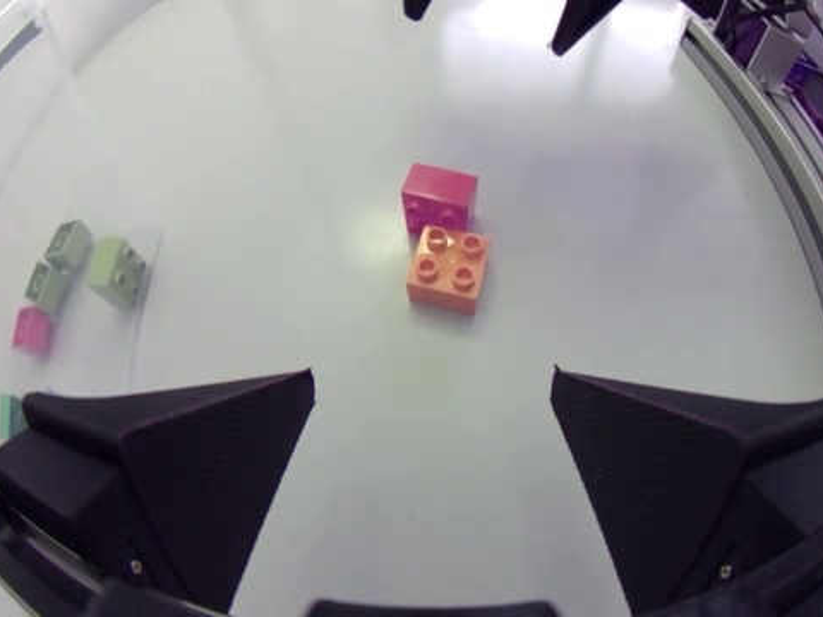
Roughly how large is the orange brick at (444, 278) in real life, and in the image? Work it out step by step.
Real size ≈ 3.4 cm
Endpoints: (438, 305), (455, 232)
Size in pixels = √((455 − 438)² + (305 − 232)²) = 75 px
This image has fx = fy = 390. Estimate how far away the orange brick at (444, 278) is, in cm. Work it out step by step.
Depth = focal length × real size ÷ size in pixels = 390 × 3.4 ÷ 75 = 17.7 cm
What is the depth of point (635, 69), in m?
0.265
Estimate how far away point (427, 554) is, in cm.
13.3
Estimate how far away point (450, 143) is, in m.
0.225
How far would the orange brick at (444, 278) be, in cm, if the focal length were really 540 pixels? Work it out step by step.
Depth = focal length × real size ÷ size in pixels = 540 × 3.4 ÷ 75 = 24.5 cm
